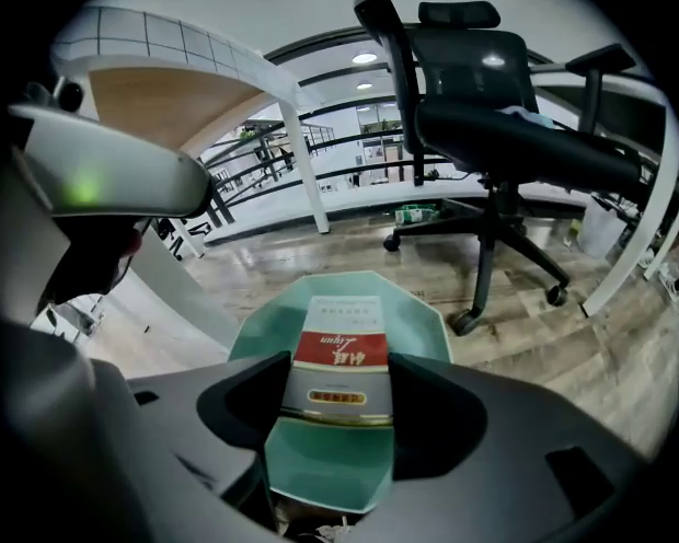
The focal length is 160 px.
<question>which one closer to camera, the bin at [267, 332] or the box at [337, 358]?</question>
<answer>The box.</answer>
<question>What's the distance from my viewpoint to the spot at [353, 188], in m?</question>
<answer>About 1.007 m.</answer>
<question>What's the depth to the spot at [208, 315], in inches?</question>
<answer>About 7.8 in.</answer>
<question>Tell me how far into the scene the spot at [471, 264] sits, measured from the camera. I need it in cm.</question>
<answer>About 47.3 cm.</answer>
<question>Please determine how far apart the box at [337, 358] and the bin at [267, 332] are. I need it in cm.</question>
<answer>About 15.7 cm.</answer>
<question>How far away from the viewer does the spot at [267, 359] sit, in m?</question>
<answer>About 0.074 m.</answer>
